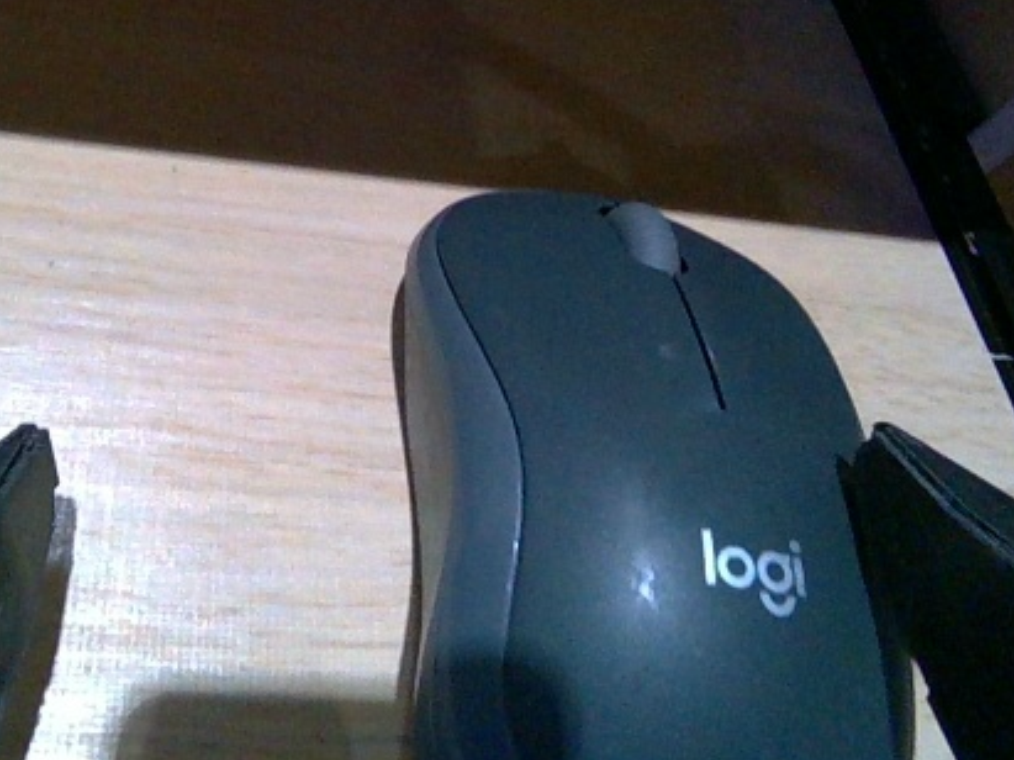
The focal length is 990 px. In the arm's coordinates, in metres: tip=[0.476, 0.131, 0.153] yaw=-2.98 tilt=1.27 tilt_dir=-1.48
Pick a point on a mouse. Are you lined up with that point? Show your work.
Mouse: at (652, 504)
Where the gripper would land if it went straight down: (412, 519)
Error right in the image ≈ 0.021 m
Error up in the image ≈ -0.004 m
Image right, in the arm's axes = (cos(yaw), sin(yaw)) = (cos(-2.98), sin(-2.98)) = (-0.987, -0.161)
Image up, in the arm's axes = (-sin(yaw), cos(yaw)) = (0.161, -0.987)
Move = error right · image right + error up · image up = 0.021 · (-0.987, -0.161) + (-0.004) · (0.161, -0.987) = (-0.021, 0.001) m
Target = tip + move = (0.476, 0.131) + (-0.021, 0.001) = (0.455, 0.132) m
Distance to move = √((-0.021)² + 0.001²) = 0.021 m
Lined up (within 0.02 m)? 0.021 ≥ 0.02, so no
